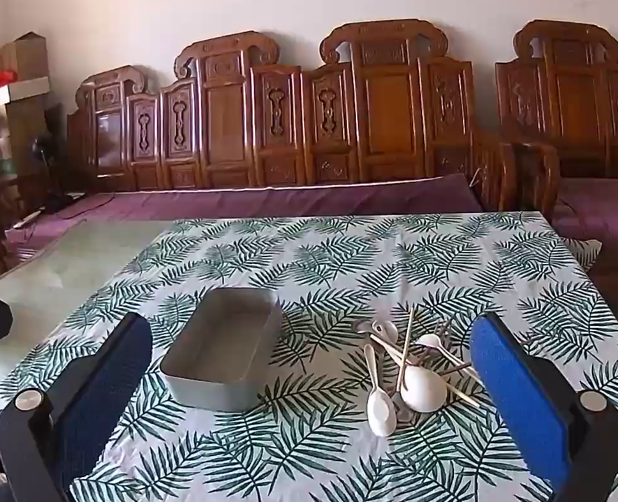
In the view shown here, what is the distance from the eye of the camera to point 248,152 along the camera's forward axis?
164.5 cm

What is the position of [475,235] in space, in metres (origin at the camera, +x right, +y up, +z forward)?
(0.359, 0.029, 0.797)

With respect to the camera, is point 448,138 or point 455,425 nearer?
point 455,425

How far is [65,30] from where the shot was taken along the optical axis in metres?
1.688

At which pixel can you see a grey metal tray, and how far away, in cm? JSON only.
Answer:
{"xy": [220, 362], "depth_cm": 54.3}

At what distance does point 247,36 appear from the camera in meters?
1.496

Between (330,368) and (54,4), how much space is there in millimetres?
2479

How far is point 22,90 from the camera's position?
1.579 metres

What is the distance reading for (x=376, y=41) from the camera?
4.555 feet

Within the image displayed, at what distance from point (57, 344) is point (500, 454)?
2.275ft

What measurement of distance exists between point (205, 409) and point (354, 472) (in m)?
0.204

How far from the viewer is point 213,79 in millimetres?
1604

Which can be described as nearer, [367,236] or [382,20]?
[367,236]

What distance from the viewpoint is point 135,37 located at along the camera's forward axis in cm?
163.3

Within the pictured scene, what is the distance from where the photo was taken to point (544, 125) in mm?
1303

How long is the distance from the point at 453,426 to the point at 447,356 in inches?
4.27

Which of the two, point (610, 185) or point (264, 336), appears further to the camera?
point (610, 185)

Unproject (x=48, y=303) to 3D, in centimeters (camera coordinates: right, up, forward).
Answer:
(-56.3, -13.0, 71.3)
